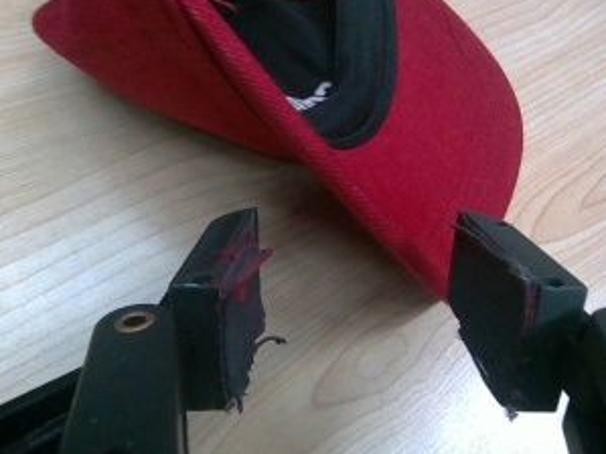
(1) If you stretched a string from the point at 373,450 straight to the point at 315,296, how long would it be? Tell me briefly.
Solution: Around 2.4 inches.
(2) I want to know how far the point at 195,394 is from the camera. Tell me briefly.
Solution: The camera is 3.1 inches from the point at 195,394.
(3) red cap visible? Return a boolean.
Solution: true
